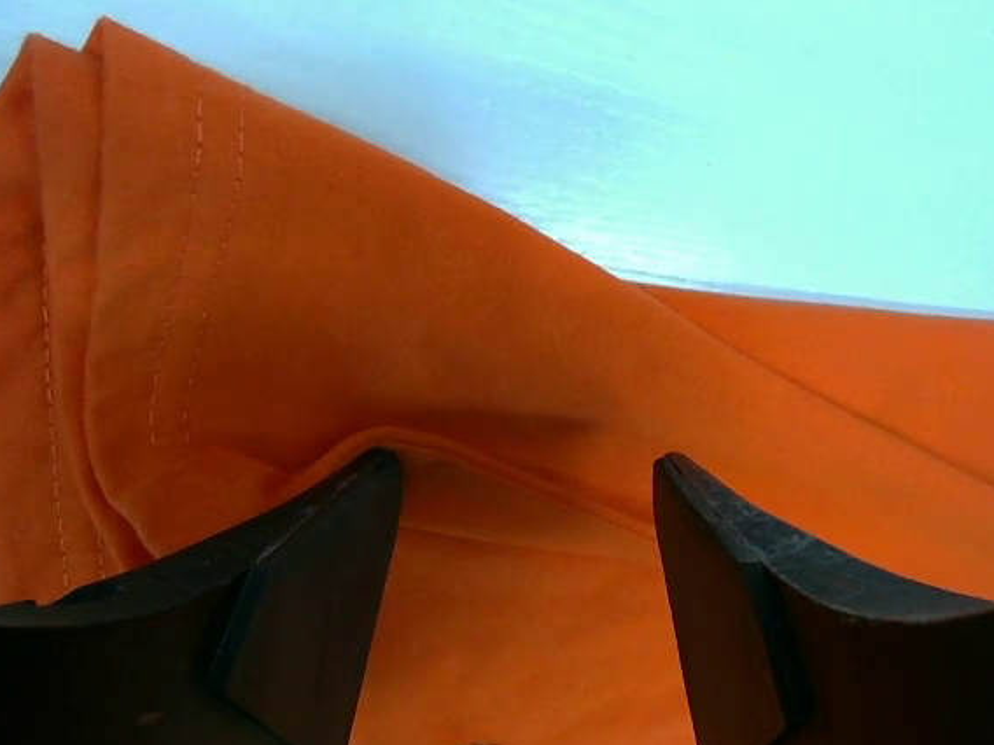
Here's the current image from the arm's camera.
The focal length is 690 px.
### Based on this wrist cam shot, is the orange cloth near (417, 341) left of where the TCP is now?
Yes.

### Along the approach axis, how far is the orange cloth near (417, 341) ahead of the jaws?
0.013 meters.

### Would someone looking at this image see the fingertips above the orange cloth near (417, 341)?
No.

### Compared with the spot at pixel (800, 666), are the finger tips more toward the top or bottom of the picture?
Top.

